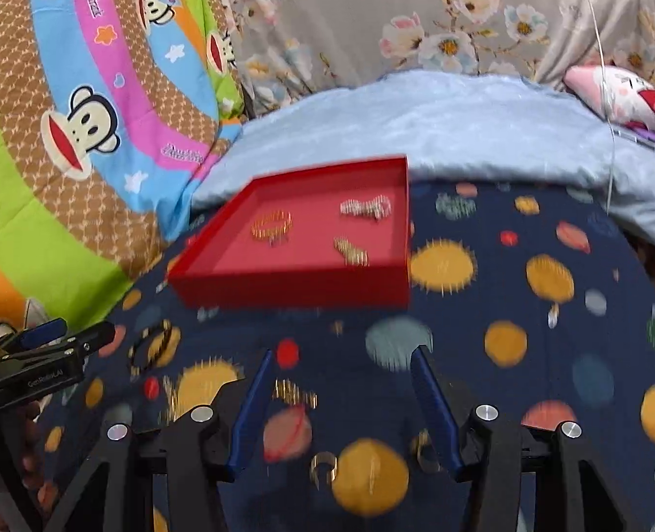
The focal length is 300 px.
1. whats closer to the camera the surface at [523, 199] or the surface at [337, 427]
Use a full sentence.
For the surface at [523, 199] versus the surface at [337, 427], closer to the camera is the surface at [337, 427].
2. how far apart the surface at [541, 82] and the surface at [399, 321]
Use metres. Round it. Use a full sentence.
A straight line from the surface at [541, 82] to the surface at [399, 321] would be 1.16 m long.
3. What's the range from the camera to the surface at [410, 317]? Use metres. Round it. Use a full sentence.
The surface at [410, 317] lies at roughly 0.23 m from the camera.
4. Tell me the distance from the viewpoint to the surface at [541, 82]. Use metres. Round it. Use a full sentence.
The z-distance from the camera to the surface at [541, 82] is 0.76 m.
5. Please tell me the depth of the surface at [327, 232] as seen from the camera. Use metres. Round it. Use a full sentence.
From the look of it, the surface at [327, 232] is 0.36 m from the camera.
